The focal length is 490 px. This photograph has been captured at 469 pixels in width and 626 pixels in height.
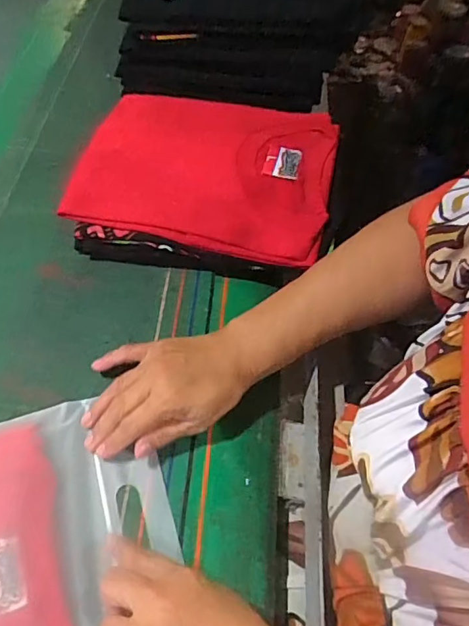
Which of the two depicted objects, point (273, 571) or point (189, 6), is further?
point (189, 6)

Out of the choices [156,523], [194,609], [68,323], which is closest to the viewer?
[194,609]

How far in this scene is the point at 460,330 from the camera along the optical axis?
301mm

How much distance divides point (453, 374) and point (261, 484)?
20.8cm

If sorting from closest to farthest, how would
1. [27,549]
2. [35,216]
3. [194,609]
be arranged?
[194,609] → [27,549] → [35,216]

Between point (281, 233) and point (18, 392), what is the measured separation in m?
0.297

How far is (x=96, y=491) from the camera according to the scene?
0.394 metres

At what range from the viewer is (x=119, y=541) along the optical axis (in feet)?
1.234

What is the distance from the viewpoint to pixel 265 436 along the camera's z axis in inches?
17.77

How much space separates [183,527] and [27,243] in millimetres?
337

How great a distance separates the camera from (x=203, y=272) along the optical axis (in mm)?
520

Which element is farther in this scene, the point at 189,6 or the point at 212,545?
the point at 189,6

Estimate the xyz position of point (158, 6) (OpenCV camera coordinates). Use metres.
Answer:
(-0.095, -0.383, 0.586)

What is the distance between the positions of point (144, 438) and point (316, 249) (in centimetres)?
24.6

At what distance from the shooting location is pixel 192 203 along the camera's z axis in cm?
49.9

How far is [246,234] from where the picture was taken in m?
0.493

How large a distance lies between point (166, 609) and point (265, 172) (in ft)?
1.334

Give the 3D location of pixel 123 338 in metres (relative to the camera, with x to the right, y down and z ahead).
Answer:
(-0.111, 0.025, 0.475)

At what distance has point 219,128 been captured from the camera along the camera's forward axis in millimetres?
555

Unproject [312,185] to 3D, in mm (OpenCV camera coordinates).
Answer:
(80, -135, 523)

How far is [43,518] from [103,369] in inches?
5.19

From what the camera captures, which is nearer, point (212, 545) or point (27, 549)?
point (27, 549)

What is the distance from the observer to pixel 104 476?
40.1cm
